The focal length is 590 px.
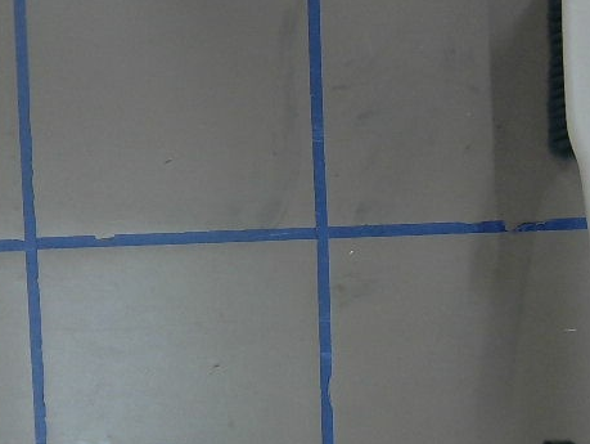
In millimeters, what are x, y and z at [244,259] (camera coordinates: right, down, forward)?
(-42, 31, 501)

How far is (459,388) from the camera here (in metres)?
0.497

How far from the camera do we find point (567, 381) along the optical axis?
19.42 inches

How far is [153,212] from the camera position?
0.503 m

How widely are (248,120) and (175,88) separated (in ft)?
0.217

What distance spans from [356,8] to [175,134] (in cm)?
18.2

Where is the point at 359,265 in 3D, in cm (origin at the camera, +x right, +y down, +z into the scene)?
(5.4, 3.7, 49.8)

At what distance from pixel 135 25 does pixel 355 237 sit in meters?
0.252

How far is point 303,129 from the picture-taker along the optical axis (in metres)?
0.497

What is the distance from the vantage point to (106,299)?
0.507m

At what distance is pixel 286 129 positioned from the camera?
0.497 meters

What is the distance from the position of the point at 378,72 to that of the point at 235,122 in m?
0.125

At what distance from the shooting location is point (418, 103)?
0.493 metres

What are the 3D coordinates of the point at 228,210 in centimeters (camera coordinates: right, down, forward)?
(-5.6, -1.0, 50.1)

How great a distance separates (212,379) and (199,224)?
0.132 m

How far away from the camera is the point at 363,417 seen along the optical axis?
1.642 feet

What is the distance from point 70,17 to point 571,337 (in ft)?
1.630

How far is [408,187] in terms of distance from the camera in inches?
19.47
